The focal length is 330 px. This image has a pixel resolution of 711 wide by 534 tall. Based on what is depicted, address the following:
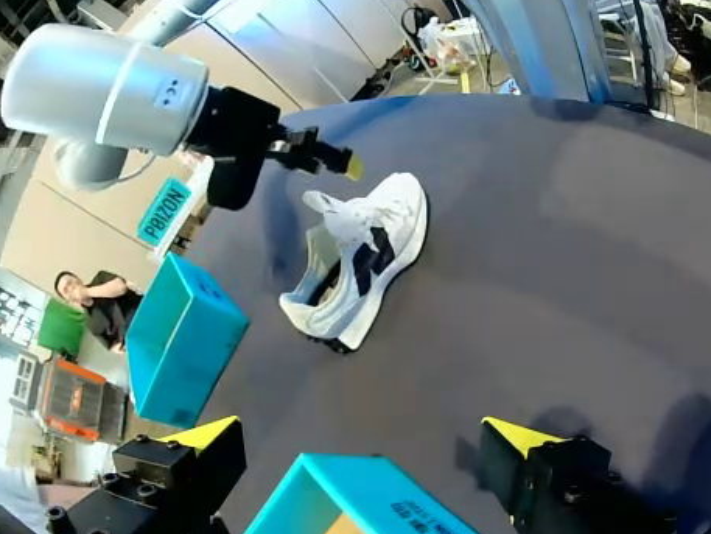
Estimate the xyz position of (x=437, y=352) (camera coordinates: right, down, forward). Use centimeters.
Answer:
(10.1, 10.4, 38.5)

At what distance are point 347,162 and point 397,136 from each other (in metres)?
0.358

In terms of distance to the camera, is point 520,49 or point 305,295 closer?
point 305,295

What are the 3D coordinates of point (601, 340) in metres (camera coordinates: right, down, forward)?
(0.262, 0.071, 0.273)

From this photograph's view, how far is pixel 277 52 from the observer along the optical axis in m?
1.991

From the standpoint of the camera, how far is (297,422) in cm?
45.8

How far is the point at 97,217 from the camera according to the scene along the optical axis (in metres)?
1.914

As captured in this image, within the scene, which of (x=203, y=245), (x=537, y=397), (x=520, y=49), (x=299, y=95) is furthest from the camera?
(x=299, y=95)

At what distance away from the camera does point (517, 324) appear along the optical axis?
34.3 centimetres

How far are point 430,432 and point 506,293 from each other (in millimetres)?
189

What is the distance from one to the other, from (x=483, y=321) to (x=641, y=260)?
0.218 meters

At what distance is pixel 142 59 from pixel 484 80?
2.246 metres

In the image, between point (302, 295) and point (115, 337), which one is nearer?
point (302, 295)

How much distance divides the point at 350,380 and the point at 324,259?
6.85 inches

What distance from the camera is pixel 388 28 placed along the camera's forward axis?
94.67 inches

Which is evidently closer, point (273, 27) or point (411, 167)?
point (411, 167)

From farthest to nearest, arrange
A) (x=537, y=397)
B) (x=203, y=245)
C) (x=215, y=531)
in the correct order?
1. (x=203, y=245)
2. (x=215, y=531)
3. (x=537, y=397)

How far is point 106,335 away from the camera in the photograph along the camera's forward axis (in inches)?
68.27

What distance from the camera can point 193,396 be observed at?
0.601 m

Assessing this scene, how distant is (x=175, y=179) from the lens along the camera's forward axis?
170.5 cm

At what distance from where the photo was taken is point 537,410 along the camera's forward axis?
0.922 feet

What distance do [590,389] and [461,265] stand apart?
0.762 ft

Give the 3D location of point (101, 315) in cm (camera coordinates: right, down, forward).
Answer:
(-167.8, 26.9, 168.2)
